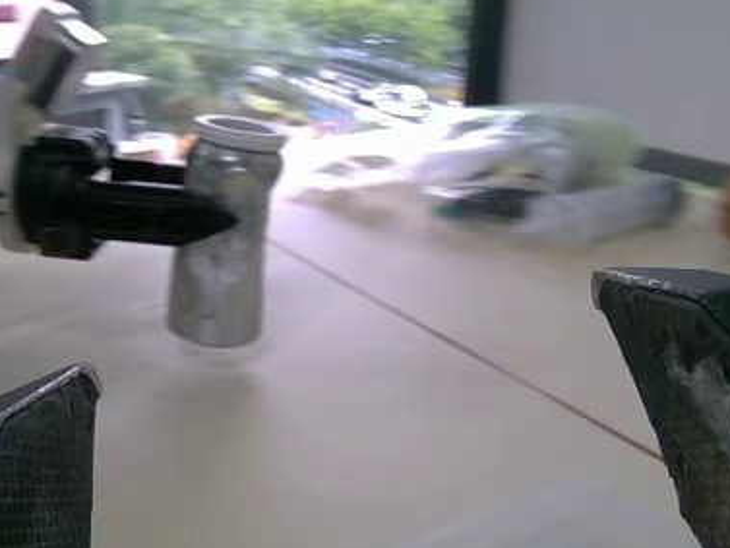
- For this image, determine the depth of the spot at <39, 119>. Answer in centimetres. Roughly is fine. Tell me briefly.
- Around 35 centimeters.
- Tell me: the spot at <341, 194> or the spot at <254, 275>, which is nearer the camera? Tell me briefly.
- That's the spot at <254, 275>.
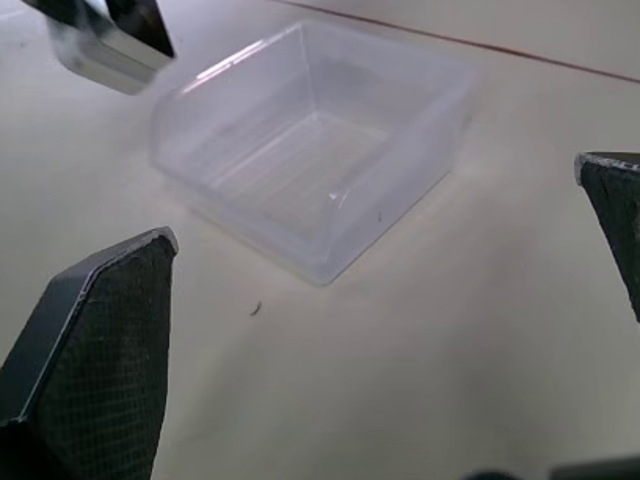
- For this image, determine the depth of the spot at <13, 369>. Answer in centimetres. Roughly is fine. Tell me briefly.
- Around 7 centimeters.
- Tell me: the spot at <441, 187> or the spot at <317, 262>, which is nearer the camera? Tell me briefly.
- That's the spot at <317, 262>.
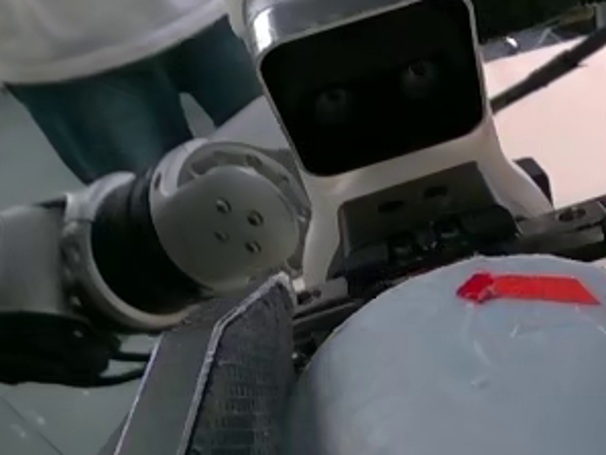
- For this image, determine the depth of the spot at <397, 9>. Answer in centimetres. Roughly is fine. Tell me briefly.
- Around 14 centimeters.
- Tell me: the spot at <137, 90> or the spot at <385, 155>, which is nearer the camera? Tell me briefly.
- That's the spot at <385, 155>.
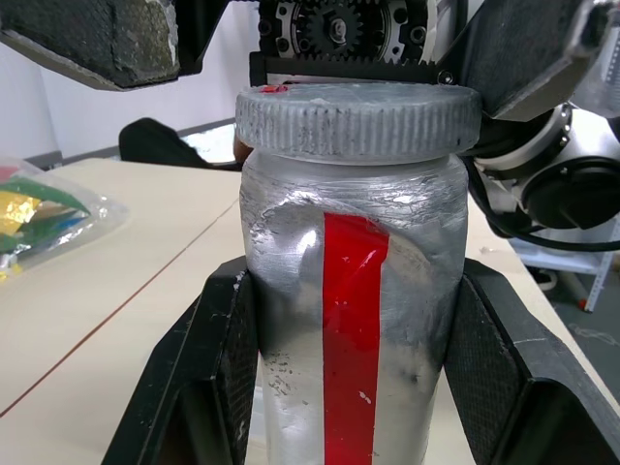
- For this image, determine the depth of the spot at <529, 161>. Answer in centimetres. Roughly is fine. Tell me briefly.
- Around 23 centimeters.
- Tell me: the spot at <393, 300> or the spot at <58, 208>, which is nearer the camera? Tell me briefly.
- That's the spot at <393, 300>.
